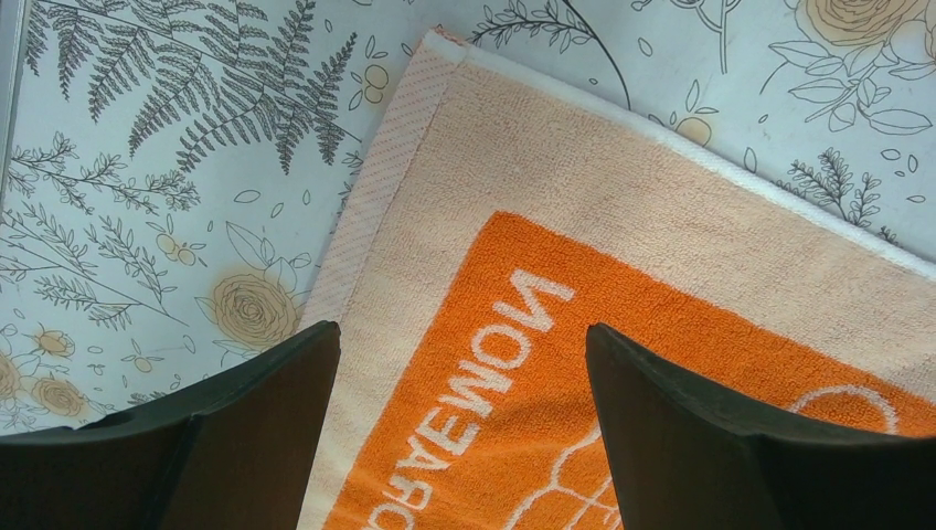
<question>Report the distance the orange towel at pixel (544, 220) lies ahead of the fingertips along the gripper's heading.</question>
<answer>5.7 cm</answer>
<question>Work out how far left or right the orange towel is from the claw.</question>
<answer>right by 3.2 cm</answer>
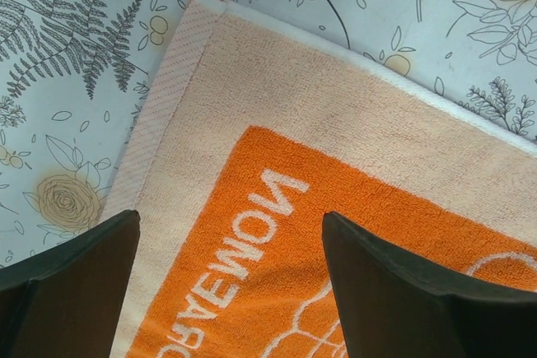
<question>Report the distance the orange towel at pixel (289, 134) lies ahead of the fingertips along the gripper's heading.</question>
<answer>5.6 cm</answer>
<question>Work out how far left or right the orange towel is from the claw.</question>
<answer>right by 3.1 cm</answer>
